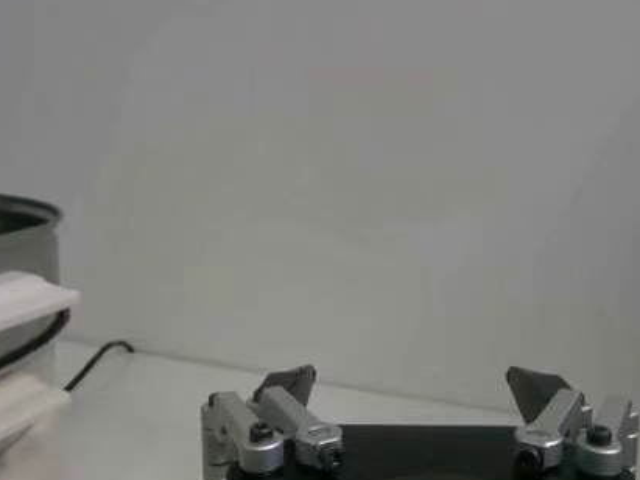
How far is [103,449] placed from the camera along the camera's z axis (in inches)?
19.11

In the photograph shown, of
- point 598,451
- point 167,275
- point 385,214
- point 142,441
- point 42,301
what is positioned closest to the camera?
point 598,451

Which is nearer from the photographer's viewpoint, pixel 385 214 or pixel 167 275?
pixel 385 214

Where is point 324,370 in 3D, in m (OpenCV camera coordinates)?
(0.007, 0.156, 0.613)

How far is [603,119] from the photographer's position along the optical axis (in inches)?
18.52

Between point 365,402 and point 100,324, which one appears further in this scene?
point 100,324

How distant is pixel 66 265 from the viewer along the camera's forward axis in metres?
0.71

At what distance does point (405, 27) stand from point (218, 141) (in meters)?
0.24

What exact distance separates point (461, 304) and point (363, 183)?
0.564 feet

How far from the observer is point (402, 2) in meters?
0.52

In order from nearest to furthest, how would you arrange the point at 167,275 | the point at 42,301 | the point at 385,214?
the point at 42,301
the point at 385,214
the point at 167,275

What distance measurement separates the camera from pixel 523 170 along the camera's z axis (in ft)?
1.65

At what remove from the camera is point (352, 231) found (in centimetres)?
57.2

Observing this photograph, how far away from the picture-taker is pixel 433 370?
1.875 feet

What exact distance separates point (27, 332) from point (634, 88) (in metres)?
0.53

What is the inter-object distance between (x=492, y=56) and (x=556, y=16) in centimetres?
6.9

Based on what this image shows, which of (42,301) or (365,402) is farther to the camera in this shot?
(365,402)

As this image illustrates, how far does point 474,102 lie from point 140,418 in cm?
46.5

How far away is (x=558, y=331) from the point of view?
52.1 centimetres

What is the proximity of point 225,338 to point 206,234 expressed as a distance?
13.1cm

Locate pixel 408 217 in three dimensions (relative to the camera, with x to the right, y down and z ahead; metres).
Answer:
(0.098, -0.025, 0.549)

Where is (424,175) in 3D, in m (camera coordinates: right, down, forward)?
(0.112, -0.069, 0.535)

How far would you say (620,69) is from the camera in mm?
459
